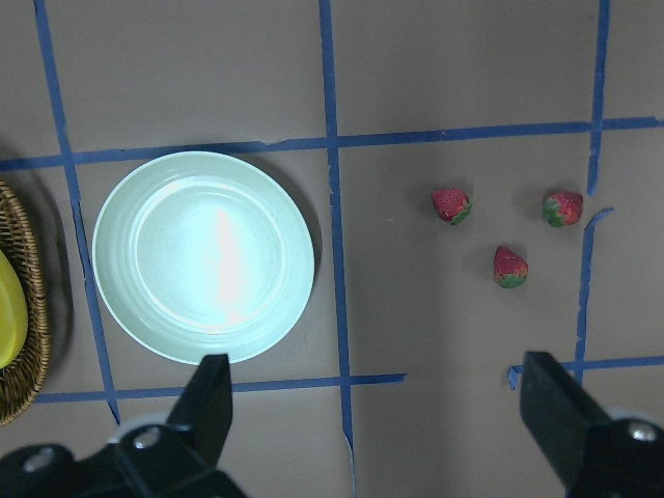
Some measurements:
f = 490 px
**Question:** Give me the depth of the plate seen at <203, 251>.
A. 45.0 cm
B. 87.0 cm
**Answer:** A.

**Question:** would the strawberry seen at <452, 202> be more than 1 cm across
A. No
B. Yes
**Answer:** B.

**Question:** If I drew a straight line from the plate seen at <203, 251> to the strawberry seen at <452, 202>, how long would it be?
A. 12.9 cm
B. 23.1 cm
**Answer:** B.

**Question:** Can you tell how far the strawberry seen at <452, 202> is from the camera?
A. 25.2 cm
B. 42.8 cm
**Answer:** B.

